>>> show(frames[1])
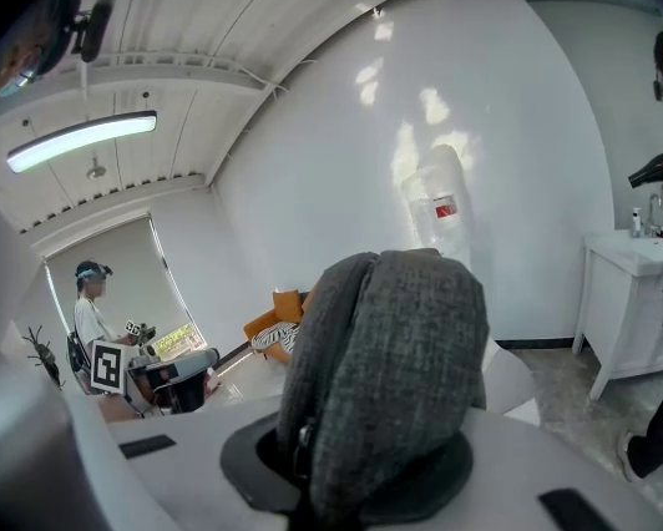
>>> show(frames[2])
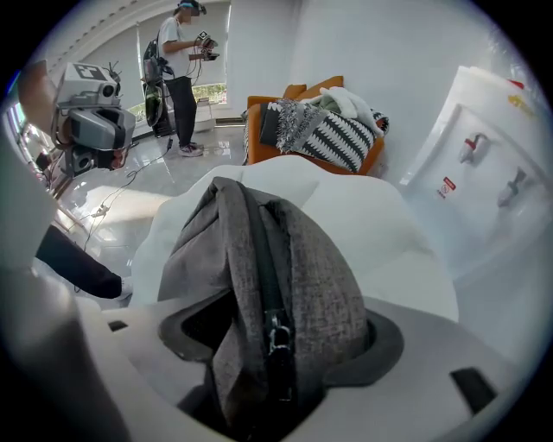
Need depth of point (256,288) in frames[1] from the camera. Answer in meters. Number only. 2.84
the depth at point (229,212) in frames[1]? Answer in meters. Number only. 2.67
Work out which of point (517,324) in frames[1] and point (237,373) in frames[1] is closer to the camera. point (517,324) in frames[1]
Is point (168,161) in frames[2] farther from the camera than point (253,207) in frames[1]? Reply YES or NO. NO
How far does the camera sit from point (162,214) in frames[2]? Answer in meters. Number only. 0.39
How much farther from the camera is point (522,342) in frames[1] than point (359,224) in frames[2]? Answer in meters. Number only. 0.67
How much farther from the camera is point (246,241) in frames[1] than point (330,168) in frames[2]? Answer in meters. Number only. 2.04
